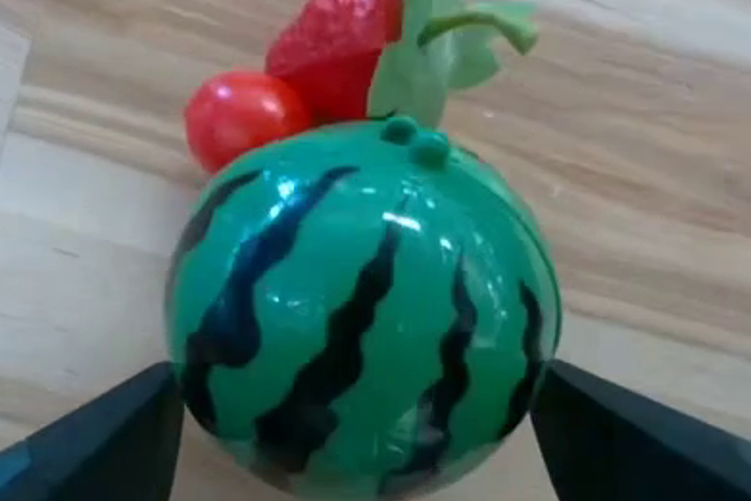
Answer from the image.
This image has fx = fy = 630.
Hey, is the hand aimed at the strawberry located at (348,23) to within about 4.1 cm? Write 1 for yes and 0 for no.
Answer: 0
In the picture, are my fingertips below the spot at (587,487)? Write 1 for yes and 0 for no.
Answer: 0.
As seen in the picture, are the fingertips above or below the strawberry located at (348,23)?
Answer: Below.
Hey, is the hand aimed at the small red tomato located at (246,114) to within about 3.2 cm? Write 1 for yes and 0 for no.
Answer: 0
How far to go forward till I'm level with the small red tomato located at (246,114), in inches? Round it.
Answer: 1 in.
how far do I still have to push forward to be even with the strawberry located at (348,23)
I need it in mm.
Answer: 24 mm.
